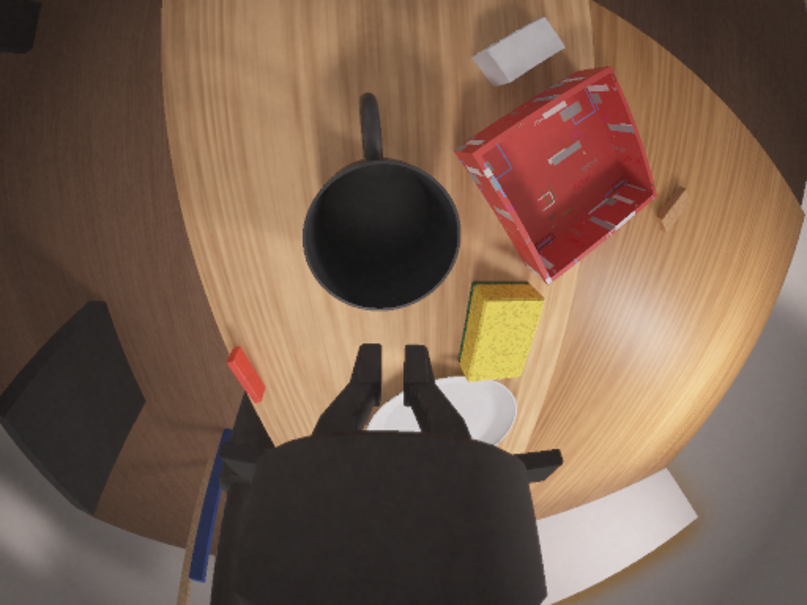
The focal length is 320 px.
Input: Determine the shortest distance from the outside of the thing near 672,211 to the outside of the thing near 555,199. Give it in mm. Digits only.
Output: 65
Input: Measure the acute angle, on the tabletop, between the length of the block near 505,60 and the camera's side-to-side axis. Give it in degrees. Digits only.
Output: 40
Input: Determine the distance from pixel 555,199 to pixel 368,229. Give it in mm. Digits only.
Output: 158
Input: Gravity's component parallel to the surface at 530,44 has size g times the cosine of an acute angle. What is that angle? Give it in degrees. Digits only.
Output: 90
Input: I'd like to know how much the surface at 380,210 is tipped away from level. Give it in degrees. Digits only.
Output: 0
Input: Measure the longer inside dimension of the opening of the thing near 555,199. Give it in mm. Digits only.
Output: 129
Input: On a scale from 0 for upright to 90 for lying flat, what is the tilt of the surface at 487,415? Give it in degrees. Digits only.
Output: 89
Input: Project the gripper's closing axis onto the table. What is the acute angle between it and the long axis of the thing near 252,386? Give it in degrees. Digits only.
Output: 75
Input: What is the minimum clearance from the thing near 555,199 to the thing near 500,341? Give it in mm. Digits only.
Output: 16
